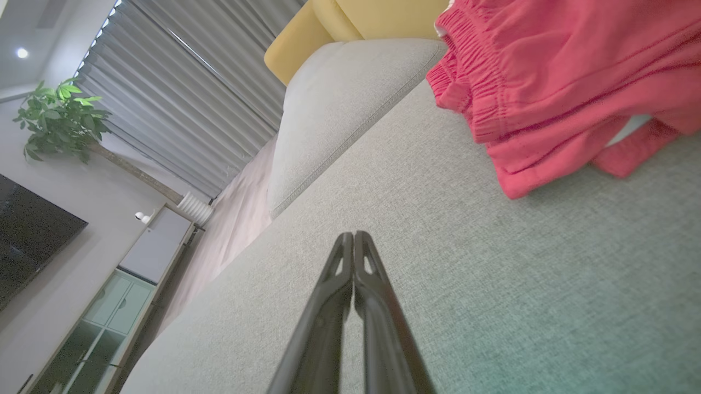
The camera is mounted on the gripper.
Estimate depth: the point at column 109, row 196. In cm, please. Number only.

265.0

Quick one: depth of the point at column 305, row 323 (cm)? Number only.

6.5

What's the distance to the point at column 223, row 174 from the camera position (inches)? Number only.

149.9

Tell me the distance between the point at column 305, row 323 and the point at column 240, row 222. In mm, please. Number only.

2239

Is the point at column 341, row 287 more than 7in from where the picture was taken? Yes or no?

No.

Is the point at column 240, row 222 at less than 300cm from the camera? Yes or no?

Yes.

